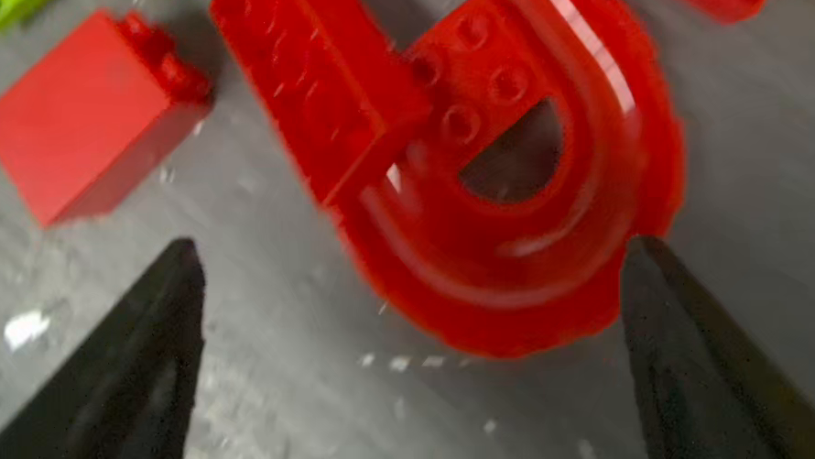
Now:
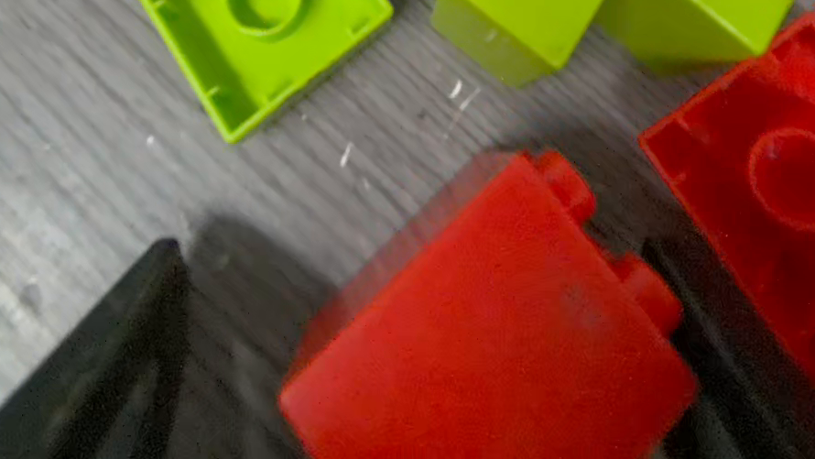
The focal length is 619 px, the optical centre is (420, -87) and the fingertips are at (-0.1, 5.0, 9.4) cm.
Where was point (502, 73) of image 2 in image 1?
out of view
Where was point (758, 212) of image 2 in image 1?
[247, 31]
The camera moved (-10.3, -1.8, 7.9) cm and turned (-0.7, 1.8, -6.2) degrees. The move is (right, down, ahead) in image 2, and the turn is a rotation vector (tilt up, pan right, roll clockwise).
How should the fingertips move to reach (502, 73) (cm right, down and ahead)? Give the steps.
Match in image 1: out of view, so can't triangulate
Depth by eye ≈ 10.5 cm
Right of the camera ≈ 1.4 cm
Down from the camera ≈ 2.5 cm
From the fingertips = (right, down, depth) − fingertips = (1.4, 2.5, 10.5) − (-0.1, 5.0, 9.4) = (1.5, -2.5, 1.1) cm
Between the fingers? no
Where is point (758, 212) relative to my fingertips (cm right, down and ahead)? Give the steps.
Match in image 1: (247, 31)
Lens distortion: small
With the camera's turn undone = (247, 31) rotated by (0.7, -1.8, 6.2) degrees = (215, 4)
Disparity in x = 215 − 758 = -543 px
Pixels from centre = 215 − 420 = -205 px
Depth = (focal length × move right − pixels from centre × move ahead) ÷ disparity = (619 × (-10.3) − (-205) × 7.9) ÷ (-543) = (-6375.7 − (-1619.5)) ÷ (-543) = -4756.2 ÷ (-543) = 8.8 cm
Right of the camera ≈ 4.8 cm
Down from the camera ≈ 4.0 cm
From the fingertips = (right, down, depth) − fingertips = (4.8, 4.0, 8.8) − (-0.1, 5.0, 9.4) = (4.9, -1.0, -0.6) cm
Between the fingers? maybe
